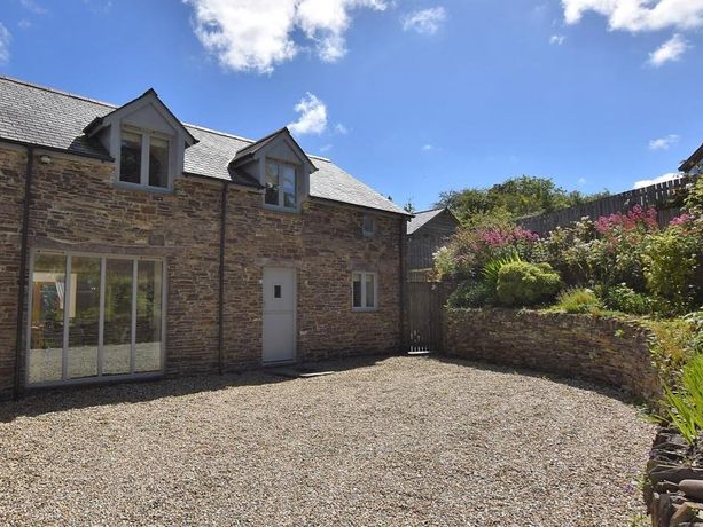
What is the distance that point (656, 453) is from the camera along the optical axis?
358 cm

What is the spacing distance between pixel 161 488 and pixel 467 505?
286cm

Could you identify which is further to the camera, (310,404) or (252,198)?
(252,198)

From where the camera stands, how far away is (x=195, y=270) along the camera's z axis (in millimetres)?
10475

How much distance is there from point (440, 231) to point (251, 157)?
22.5m

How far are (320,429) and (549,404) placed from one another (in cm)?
379

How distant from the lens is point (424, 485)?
15.1 ft

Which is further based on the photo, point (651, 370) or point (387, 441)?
point (651, 370)

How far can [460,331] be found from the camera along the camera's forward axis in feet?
44.1

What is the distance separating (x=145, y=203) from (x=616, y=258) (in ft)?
34.8

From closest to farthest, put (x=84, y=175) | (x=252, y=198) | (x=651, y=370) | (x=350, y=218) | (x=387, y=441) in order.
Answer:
(x=387, y=441) → (x=651, y=370) → (x=84, y=175) → (x=252, y=198) → (x=350, y=218)

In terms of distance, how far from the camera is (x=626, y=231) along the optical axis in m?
11.7

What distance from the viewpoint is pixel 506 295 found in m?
12.3

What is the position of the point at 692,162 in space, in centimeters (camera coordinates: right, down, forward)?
(2178, -651, 3106)

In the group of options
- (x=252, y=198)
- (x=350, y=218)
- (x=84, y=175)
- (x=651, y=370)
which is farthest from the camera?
(x=350, y=218)

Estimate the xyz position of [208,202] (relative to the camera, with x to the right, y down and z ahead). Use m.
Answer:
(-3.29, -1.41, 10.82)

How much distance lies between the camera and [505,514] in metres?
3.98

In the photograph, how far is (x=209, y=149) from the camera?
1247 cm

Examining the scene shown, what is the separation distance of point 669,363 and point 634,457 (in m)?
1.83

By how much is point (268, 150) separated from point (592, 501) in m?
10.0

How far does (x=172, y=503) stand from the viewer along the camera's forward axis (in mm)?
4210

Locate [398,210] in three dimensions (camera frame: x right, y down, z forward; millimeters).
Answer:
(1466, -1683, 15019)
